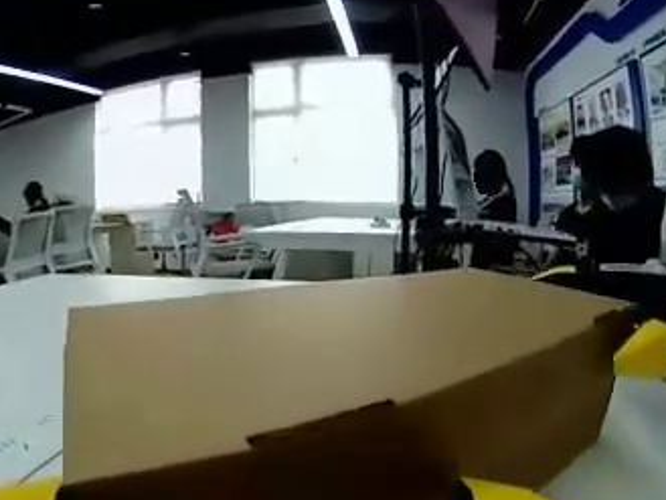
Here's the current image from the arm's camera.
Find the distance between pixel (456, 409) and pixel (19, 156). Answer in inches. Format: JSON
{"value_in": 274.2}
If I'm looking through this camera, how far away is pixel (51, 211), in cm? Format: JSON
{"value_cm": 249.1}
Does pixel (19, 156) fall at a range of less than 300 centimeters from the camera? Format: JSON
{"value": false}
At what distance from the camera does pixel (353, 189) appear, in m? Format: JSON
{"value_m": 4.854}
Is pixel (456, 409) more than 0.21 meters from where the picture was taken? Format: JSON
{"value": false}
